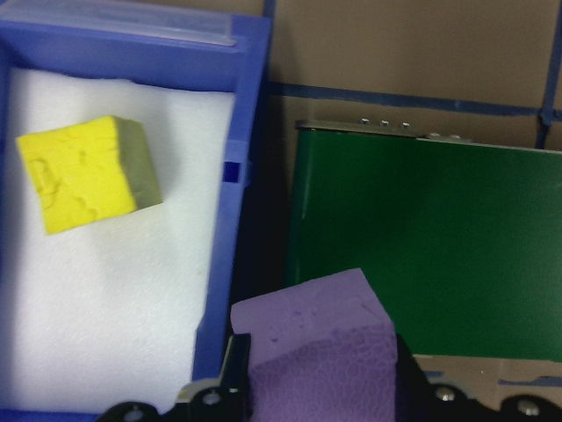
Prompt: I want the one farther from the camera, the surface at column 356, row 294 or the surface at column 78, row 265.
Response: The surface at column 78, row 265

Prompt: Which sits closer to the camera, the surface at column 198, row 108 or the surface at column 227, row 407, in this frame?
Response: The surface at column 227, row 407

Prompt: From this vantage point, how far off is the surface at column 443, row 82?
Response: 12.6 inches

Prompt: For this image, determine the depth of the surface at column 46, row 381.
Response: 11.6 inches

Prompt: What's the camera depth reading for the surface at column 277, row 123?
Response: 12.6 inches

